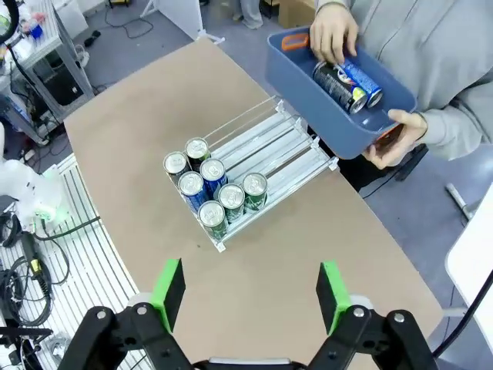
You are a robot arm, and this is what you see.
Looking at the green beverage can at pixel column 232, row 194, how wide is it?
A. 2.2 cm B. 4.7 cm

B. 4.7 cm

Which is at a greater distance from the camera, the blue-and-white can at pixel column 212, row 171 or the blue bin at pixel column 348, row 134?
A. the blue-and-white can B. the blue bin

A. the blue-and-white can

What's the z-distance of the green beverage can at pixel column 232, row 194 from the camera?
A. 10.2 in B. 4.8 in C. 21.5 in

C. 21.5 in

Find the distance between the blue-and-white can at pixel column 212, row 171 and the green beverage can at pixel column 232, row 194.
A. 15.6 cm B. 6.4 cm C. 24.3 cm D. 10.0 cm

B. 6.4 cm

